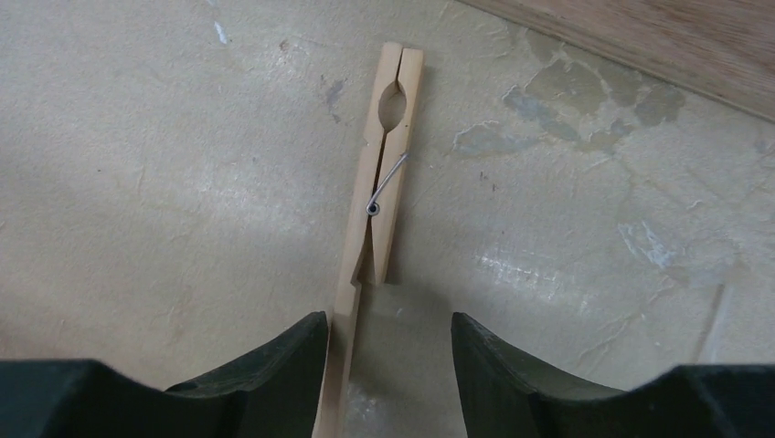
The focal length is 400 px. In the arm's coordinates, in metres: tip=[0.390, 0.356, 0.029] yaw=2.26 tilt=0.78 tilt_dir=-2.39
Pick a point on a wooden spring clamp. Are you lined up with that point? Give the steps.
Wooden spring clamp: pixel (380, 210)
Going straight down, the gripper lands at: (390, 314)
Offset right in the picture ~ -0.003 m
Offset up in the picture ~ 0.041 m
Picture right, in the arm's axes = (cos(yaw), sin(yaw)) = (cos(2.26), sin(2.26)) = (-0.636, 0.772)
Picture up, in the arm's axes = (-sin(yaw), cos(yaw)) = (-0.772, -0.636)
Move = offset right * picture right + offset up * picture up = -0.003 * (-0.636, 0.772) + 0.041 * (-0.772, -0.636) = (-0.030, -0.028) m
Goal = tip + move = (0.390, 0.356) + (-0.030, -0.028) = (0.360, 0.328) m
Distance to move = sqrt((-0.030)**2 + (-0.028)**2) = 0.041 m
Lined up (within 0.02 m)? 0.041 >= 0.02, so no
